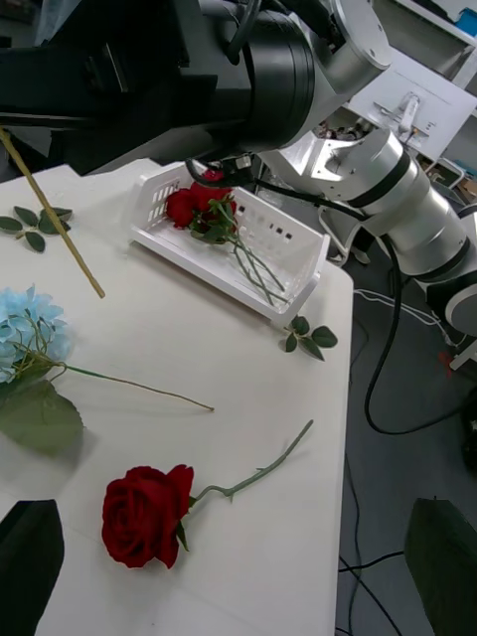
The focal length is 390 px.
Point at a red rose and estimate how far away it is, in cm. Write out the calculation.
Location: (145, 512)
Edges: (102, 514), (181, 517)
Size in the image = sqrt((181 - 102)^2 + (517 - 514)^2) = 79 px
Physical size ≈ 7.1 cm
Distance = focal length * physical size / size in the image = 390 * 7.1 / 79 = 35.1 cm
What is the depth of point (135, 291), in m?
0.641
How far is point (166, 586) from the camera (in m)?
0.354
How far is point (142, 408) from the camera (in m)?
0.482
